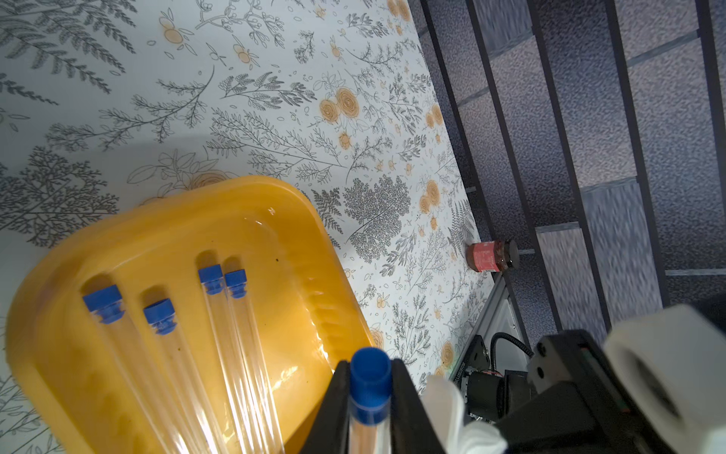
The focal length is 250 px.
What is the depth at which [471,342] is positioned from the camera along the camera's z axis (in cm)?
49.3

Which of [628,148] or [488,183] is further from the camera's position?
[488,183]

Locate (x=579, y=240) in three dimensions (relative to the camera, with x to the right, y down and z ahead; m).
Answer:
(0.442, 0.028, 0.530)

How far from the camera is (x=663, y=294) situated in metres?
0.479

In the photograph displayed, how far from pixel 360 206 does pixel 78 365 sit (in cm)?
26.9

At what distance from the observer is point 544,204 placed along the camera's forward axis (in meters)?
0.545

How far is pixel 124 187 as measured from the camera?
0.180 meters

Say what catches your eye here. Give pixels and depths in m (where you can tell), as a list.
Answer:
- glossy yellow plastic tray (236, 188)
- jar (490, 255): 0.487 m
- slim clear test tube (369, 397)

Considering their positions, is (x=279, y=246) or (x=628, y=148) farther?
(x=628, y=148)

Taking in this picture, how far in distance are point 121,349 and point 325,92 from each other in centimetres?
30.4

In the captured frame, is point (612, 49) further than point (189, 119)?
Yes

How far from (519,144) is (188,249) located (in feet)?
1.951

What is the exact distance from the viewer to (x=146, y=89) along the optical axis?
7.75 inches

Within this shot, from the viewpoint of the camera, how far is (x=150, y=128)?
19.5 cm

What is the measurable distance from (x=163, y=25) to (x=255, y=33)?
8.4 centimetres

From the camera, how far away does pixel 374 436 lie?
3.27 inches

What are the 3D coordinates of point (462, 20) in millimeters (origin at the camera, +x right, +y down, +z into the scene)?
(195, -391, 519)

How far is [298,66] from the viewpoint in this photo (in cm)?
30.3
